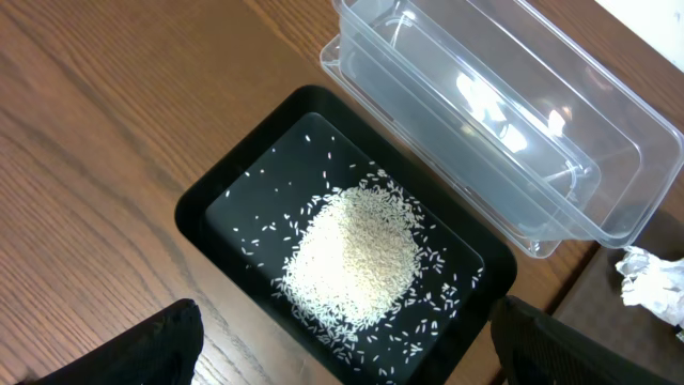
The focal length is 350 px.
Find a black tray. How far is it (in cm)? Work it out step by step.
Position in the image: (285, 148)
Opposite edges: (238, 143), (464, 351)
Apparent span = √((464 - 238)² + (351 - 143)²) = 307 px
Physical span ≈ 28.6 cm
Distance from the camera = focal length × physical span / apparent span = 350 × 28.6 / 307 = 32.6 cm
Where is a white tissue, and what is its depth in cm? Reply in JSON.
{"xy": [654, 276], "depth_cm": 34.6}
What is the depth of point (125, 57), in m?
0.359
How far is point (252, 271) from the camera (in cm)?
32.4
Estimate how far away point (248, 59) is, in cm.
37.7
